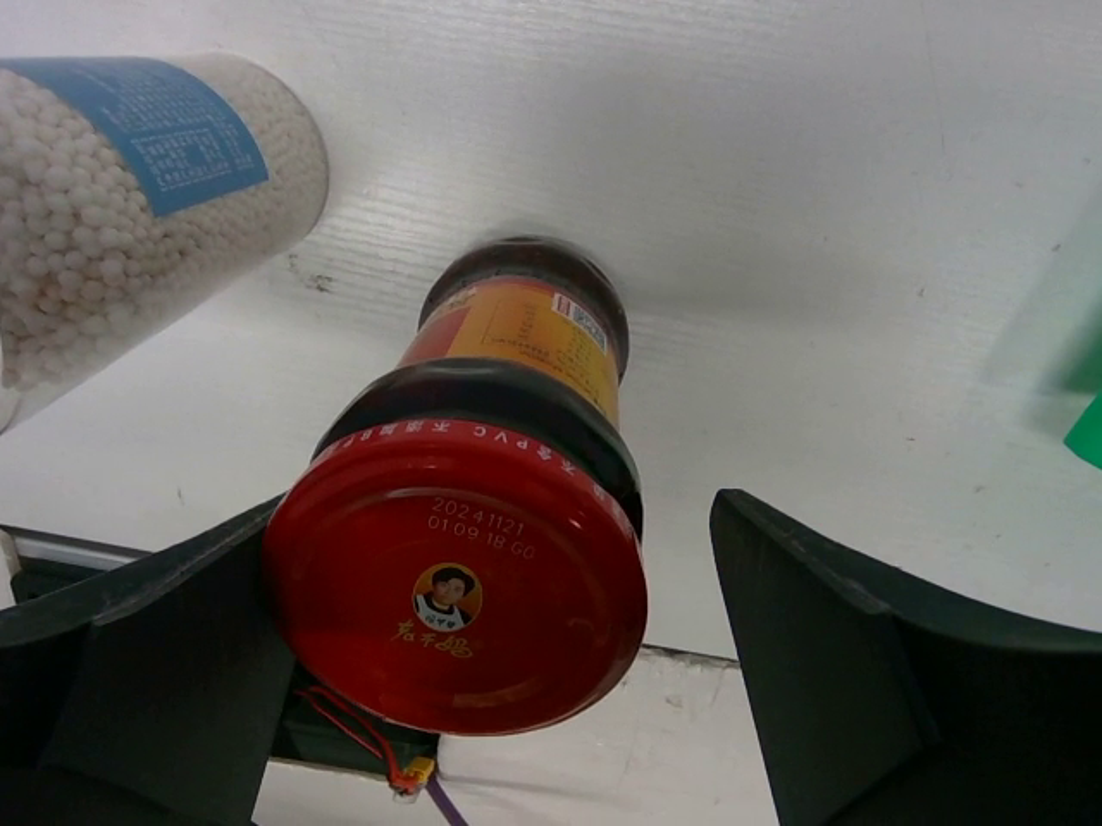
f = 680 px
Not the length, the width: how wide is the red-capped jar (centimeters)? 6.1 centimetres
